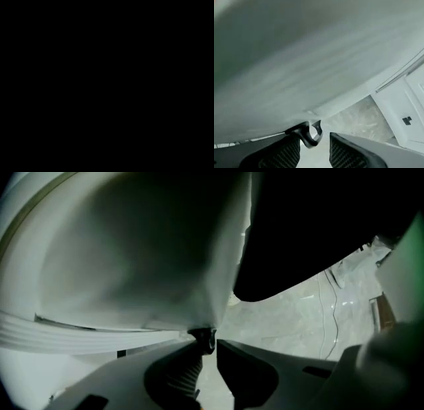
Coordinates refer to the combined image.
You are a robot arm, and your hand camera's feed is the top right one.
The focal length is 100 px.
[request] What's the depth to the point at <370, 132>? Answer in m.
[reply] 0.576
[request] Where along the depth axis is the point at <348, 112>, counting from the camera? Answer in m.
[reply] 0.643
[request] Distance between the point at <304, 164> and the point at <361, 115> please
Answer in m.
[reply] 0.506
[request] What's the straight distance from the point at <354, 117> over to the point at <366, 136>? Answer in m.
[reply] 0.151
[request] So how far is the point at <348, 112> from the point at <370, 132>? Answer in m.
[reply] 0.200
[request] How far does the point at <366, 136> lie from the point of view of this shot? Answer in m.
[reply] 0.570
